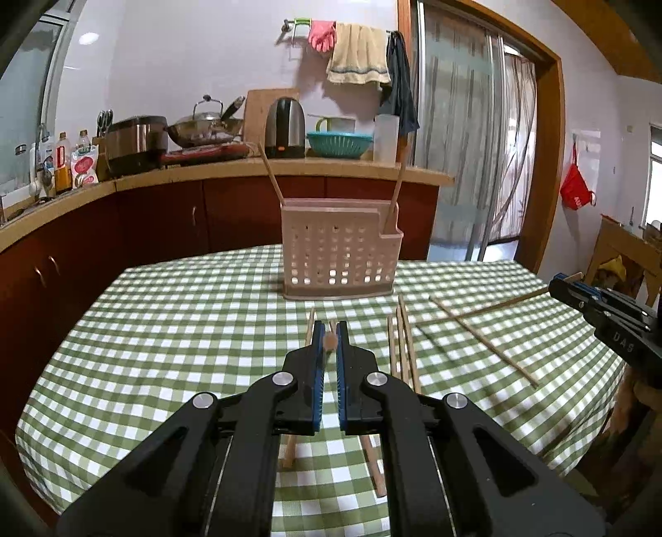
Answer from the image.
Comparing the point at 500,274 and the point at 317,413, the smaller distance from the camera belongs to the point at 317,413.
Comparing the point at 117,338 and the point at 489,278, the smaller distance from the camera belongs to the point at 117,338.
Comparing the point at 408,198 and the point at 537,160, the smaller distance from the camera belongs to the point at 408,198.
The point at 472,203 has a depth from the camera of 161.9 cm.
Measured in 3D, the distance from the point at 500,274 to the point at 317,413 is 61.7 cm.
